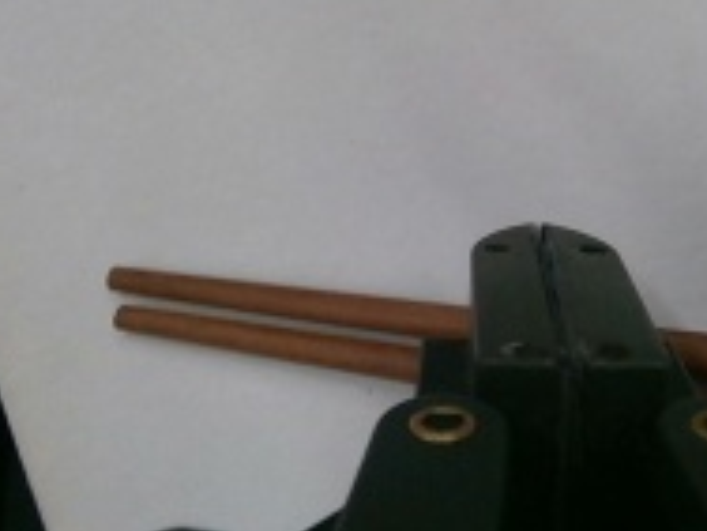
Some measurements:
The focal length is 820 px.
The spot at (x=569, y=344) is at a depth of 3.0 in.
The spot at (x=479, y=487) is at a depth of 2.4 in.
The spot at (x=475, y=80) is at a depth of 5.9 in.
